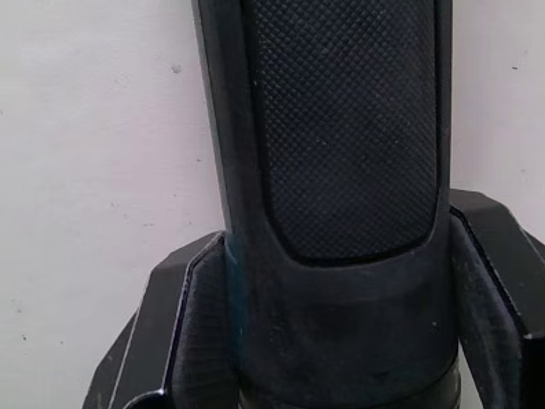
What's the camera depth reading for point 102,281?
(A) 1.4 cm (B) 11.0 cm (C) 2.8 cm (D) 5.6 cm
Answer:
(B) 11.0 cm
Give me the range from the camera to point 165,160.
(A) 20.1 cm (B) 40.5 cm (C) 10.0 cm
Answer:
(C) 10.0 cm
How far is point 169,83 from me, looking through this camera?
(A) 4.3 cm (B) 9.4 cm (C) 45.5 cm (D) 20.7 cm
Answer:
(B) 9.4 cm
